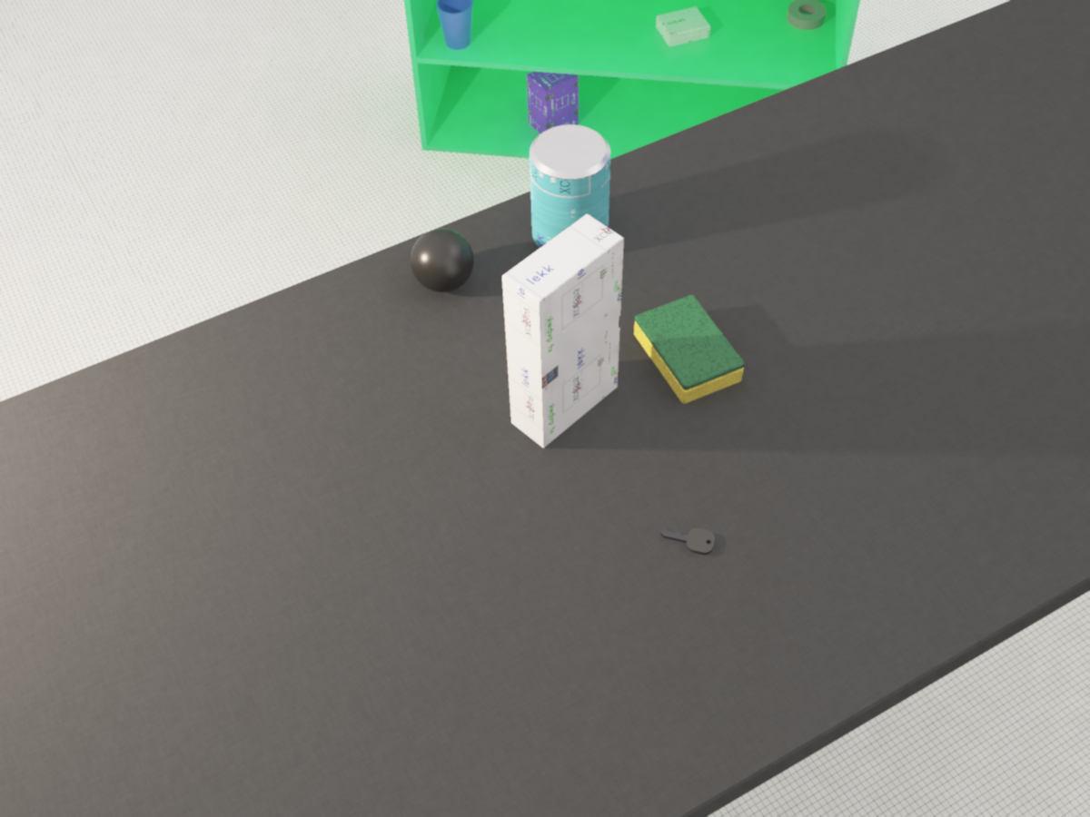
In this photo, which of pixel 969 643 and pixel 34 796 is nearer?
pixel 34 796

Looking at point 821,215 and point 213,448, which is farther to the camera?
point 821,215

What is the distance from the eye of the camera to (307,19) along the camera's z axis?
2.687 meters

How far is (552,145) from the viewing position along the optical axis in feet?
3.771

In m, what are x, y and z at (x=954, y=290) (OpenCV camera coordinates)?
(0.384, -0.110, 1.179)

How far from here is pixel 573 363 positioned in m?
1.027

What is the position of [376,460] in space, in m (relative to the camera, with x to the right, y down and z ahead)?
(-0.143, 0.044, 1.070)

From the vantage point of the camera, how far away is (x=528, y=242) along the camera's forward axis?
1228 millimetres

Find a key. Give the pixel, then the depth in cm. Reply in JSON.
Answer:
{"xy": [694, 540], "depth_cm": 101.1}

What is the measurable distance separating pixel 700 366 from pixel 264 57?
181.1 centimetres

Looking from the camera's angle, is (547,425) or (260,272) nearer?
(547,425)

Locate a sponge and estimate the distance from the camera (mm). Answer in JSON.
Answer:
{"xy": [688, 349], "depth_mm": 1107}

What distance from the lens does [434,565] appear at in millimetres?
1005

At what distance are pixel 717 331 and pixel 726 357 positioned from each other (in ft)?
0.099

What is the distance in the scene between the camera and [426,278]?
1155mm

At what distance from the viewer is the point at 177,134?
2.461m

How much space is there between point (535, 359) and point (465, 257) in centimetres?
20.6

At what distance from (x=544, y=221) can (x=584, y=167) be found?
0.074 metres

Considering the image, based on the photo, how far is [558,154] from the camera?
1141mm
